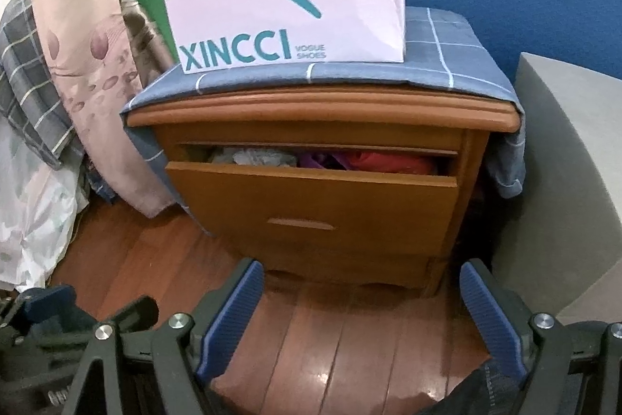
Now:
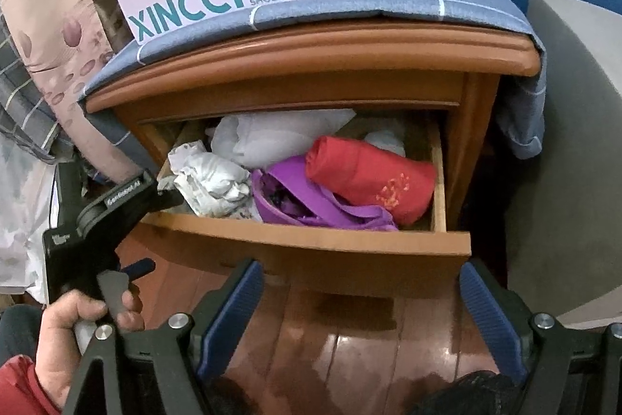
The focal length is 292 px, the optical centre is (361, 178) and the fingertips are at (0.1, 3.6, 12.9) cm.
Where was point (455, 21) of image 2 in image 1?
[460, 92]
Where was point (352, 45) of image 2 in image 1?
[385, 104]
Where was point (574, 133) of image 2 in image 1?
[550, 176]
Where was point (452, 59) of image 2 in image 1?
[456, 119]
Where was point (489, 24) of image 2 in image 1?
[485, 94]
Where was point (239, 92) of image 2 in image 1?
[284, 129]
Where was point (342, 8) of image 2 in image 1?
[379, 76]
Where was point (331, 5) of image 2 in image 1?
[371, 73]
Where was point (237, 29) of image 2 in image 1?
[296, 80]
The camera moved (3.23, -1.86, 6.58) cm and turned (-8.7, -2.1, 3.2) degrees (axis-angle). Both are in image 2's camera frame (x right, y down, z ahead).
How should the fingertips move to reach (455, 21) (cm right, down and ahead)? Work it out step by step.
Match in image 1: (460, 92)
Lens distortion: too large to triangulate
Depth ≈ 16.2 cm
Right of the camera ≈ 6.1 cm
Down from the camera ≈ -10.1 cm
From the fingertips = (right, down, depth) - fingertips = (6.1, -10.1, 16.2) - (0.1, 3.6, 12.9) = (6.0, -13.7, 3.3) cm
Between the fingers? no
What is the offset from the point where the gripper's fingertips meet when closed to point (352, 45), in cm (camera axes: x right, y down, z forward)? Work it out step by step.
Match in image 1: (385, 104)
Lens distortion: small
Without the rotation = (385, 104) rotated by (8.7, 2.1, -3.2) degrees = (392, 53)
Disparity in x = 392 - 352 = 40 px
Pixels from centre = 392 - 361 = 31 px
Depth = (focal length * move right - pixels from centre * move ahead) / disparity = (292 * 3.23 - 31 * 6.58) / 40 = (943.16 - 203.98) / 40 = 739.18 / 40 = 18.5 cm
Right of the camera ≈ -0.6 cm
Down from the camera ≈ -9.1 cm
From the fingertips = (right, down, depth) - fingertips = (-0.6, -9.1, 18.5) - (0.1, 3.6, 12.9) = (-0.7, -12.7, 5.6) cm
Between the fingers? no
